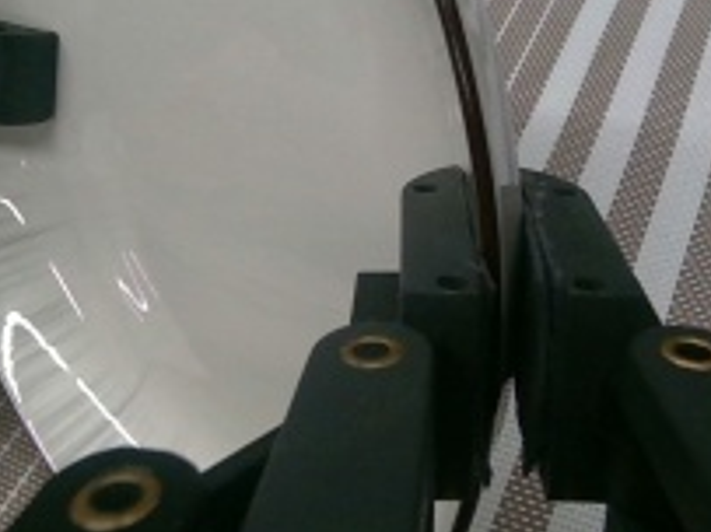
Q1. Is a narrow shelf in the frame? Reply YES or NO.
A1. NO.

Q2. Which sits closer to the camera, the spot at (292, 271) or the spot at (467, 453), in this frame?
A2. The spot at (467, 453).

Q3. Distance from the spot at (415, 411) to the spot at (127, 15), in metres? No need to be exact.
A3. 0.14 m.

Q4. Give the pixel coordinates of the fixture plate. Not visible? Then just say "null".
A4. null

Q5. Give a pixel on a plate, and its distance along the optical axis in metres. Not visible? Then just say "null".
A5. (211, 113), 0.17 m

